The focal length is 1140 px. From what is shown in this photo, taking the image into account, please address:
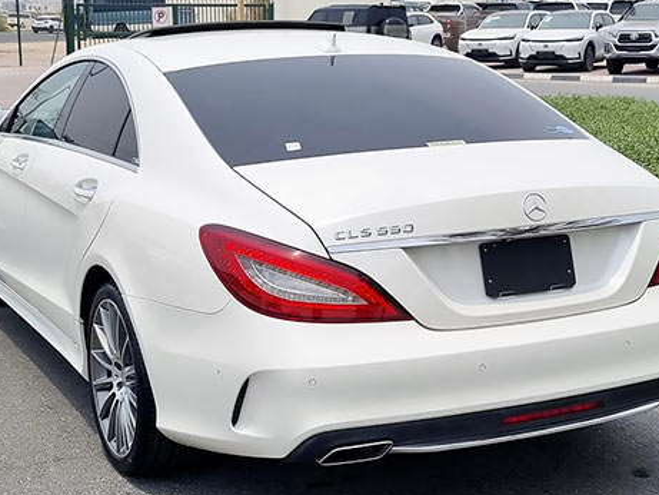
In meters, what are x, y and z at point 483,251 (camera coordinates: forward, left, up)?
(3.54, -0.48, -0.01)

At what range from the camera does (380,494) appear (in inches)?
158

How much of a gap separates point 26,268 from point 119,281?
1.31 metres

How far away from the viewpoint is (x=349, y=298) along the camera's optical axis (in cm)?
337

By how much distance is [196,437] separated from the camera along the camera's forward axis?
361 cm

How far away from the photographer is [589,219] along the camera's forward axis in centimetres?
366

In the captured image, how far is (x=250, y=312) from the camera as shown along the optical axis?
11.2ft

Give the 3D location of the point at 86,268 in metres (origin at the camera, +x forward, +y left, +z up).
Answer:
(4.29, 0.92, -0.08)

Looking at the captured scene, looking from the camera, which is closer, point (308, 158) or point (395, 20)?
point (308, 158)

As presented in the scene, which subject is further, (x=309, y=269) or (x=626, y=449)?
(x=626, y=449)

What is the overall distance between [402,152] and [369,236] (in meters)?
0.59

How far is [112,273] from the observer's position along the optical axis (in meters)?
4.03

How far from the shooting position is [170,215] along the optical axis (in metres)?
3.77

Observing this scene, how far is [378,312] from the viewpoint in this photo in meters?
3.39

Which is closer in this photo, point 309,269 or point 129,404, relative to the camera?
point 309,269

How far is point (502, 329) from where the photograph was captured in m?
3.51

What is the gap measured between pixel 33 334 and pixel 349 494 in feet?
8.87

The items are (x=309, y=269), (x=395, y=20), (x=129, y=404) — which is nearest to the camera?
(x=309, y=269)

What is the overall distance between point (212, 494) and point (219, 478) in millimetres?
140

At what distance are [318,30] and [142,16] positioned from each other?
26.6 m

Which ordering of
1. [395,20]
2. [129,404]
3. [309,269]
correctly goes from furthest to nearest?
[395,20], [129,404], [309,269]

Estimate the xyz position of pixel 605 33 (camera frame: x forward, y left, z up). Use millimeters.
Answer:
(28002, -6772, 5244)

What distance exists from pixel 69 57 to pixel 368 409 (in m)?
2.75
